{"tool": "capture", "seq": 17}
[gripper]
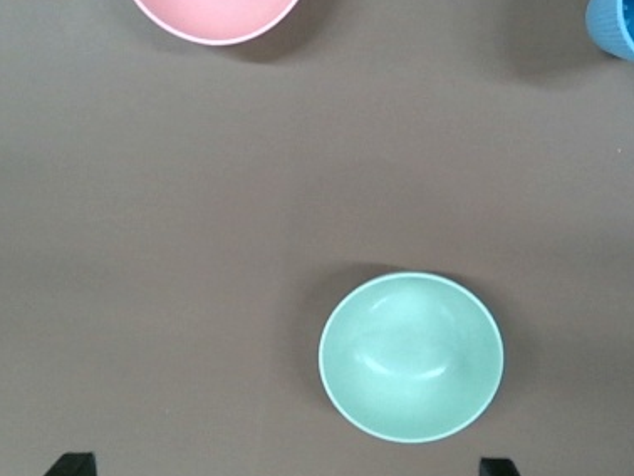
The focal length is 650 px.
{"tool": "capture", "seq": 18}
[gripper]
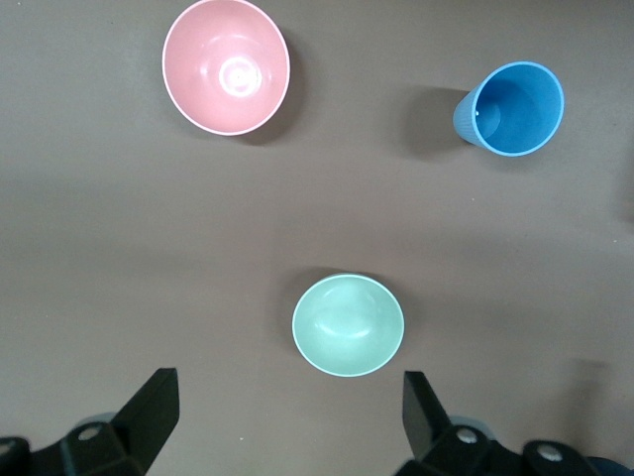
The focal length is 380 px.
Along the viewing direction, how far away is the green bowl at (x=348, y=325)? About 51.5 centimeters.
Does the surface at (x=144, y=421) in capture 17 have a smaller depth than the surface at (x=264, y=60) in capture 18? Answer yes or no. No.
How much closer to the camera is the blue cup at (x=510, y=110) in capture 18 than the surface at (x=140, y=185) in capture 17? 9.8 centimeters.
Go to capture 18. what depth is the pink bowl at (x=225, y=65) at About 44.1 centimeters.
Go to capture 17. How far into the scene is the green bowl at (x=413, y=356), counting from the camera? About 52.6 centimeters.
